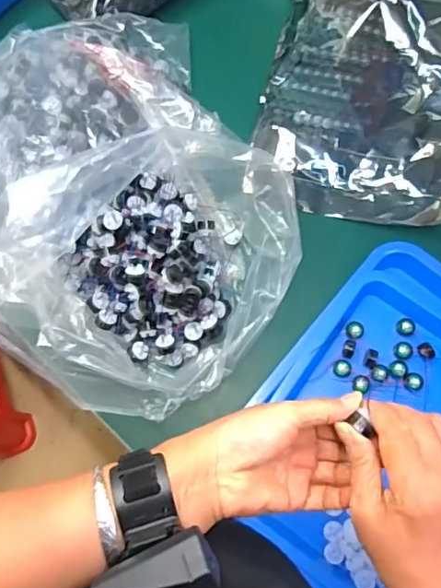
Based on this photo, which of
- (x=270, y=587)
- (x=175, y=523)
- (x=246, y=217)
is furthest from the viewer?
(x=246, y=217)

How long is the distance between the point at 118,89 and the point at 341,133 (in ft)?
0.957

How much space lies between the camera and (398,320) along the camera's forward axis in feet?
2.063

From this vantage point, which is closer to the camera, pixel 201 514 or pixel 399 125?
pixel 201 514

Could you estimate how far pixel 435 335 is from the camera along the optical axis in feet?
2.044

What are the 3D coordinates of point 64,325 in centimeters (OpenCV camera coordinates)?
(-17.6, 3.6, 58.0)

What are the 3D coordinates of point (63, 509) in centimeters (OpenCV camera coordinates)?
(-9.3, 12.7, 30.3)

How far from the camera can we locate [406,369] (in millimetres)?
611

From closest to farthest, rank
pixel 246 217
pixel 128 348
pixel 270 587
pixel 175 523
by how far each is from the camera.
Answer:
pixel 175 523
pixel 270 587
pixel 128 348
pixel 246 217

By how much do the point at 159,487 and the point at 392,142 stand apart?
0.561 meters

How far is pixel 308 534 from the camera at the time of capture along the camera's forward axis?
56.5 centimetres

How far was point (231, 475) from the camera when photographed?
1.085 ft

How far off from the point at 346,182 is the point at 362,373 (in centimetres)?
25.2

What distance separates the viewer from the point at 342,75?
2.259 feet

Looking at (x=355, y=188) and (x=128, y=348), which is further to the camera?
(x=355, y=188)

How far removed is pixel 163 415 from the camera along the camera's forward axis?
58.4 cm

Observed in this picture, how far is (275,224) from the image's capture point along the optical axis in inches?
24.31

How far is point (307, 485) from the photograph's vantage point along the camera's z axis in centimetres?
37.9

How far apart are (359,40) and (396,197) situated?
223 millimetres

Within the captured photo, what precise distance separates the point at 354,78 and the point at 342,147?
9.5 centimetres

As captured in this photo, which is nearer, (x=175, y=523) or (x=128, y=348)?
(x=175, y=523)

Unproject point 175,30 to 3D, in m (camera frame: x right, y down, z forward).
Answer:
(-0.066, -0.383, 0.751)

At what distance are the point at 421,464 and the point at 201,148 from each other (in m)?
0.432
